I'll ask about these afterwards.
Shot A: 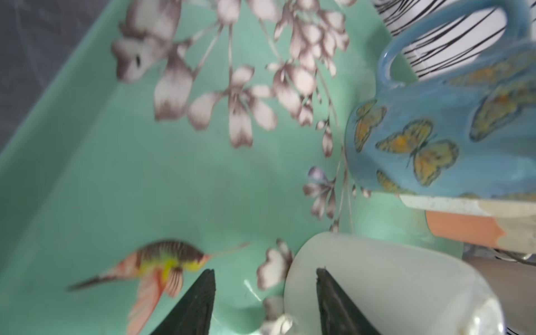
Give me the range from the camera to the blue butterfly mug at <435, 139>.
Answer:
0.115 m
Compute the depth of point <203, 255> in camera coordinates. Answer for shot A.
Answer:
0.109 m
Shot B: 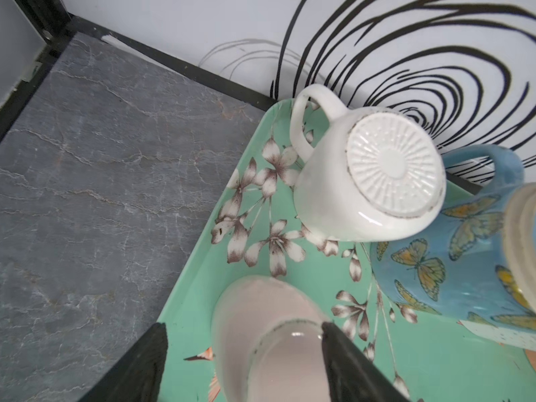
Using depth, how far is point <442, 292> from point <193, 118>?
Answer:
0.256 m
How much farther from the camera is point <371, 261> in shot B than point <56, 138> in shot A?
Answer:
0.162 m
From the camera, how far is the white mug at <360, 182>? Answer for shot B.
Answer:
0.152 m
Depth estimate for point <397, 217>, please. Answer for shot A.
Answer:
0.216 m
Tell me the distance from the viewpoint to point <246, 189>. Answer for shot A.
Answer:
0.123 m
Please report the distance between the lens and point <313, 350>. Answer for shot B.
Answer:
0.104 m
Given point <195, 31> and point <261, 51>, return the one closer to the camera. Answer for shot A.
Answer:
point <195, 31>
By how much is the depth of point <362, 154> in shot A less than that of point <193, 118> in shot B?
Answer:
0.074 m
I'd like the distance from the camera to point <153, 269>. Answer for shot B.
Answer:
0.189 m
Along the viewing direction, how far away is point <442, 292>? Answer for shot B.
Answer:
0.174 m
